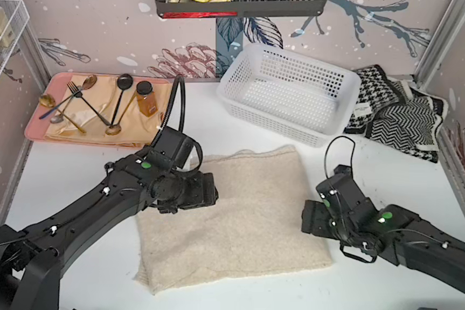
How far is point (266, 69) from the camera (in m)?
1.216
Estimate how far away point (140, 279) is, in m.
0.840
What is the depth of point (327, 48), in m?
1.213
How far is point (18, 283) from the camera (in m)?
0.477
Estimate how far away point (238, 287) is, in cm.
83.8
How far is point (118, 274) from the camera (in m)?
0.853
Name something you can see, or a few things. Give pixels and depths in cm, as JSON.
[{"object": "beige knitted scarf", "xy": [252, 226], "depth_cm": 89.9}, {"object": "white plastic basket", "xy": [287, 97], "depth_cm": 118.9}, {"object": "black white patterned scarf", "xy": [389, 110], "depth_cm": 104.6}, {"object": "pink tray", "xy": [89, 108], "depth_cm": 115.5}, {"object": "black ladle spoon", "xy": [125, 82], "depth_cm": 121.1}, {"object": "black gold fork", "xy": [73, 89], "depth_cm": 119.6}]
